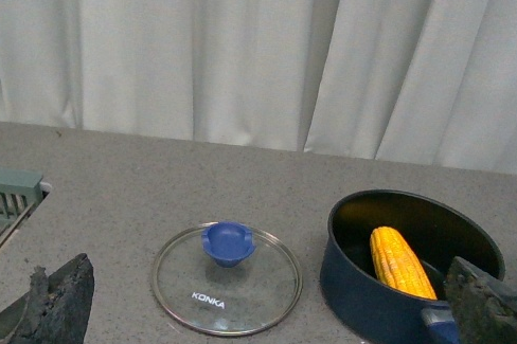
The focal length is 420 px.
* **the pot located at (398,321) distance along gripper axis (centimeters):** 19.3
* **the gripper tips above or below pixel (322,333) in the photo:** above
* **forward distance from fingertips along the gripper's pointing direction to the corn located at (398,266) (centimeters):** 25.4
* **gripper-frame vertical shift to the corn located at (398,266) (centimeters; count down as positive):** 21.1
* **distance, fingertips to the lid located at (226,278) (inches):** 15.1
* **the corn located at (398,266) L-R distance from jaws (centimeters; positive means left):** -16.4
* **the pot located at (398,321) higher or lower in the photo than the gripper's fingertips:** lower
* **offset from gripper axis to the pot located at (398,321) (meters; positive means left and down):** (-0.146, 0.224)
